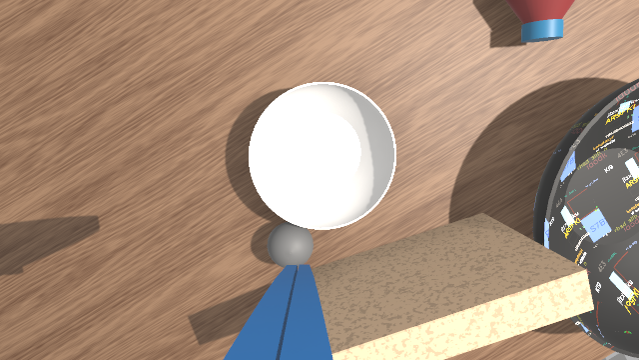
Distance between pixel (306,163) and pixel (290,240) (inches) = 2.7
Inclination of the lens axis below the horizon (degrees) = 79
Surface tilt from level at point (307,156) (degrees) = 0
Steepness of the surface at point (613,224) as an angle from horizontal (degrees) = 0
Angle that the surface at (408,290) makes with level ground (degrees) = 90
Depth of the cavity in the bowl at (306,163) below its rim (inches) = 1.3
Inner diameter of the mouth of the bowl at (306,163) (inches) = 4.5
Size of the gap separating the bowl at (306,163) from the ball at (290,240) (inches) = 0.3
